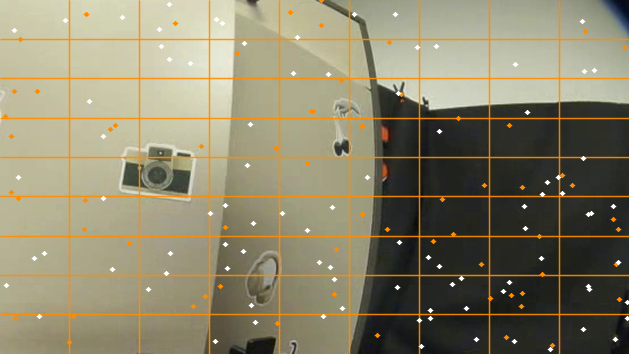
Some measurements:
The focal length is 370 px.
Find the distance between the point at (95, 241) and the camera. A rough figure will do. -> I'd estimate 182 millimeters.
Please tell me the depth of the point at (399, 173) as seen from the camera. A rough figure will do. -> Maybe 901 millimeters.
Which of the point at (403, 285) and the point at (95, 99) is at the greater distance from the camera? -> The point at (403, 285), it's more distant.
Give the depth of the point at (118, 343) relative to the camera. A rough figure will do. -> Somewhere near 176 millimeters.
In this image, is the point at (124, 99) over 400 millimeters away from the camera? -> no
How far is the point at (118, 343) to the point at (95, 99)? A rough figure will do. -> It comes to 183 millimeters.
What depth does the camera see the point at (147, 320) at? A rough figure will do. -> I'd estimate 188 millimeters.
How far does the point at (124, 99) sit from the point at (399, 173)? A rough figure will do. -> Best guess: 769 millimeters.
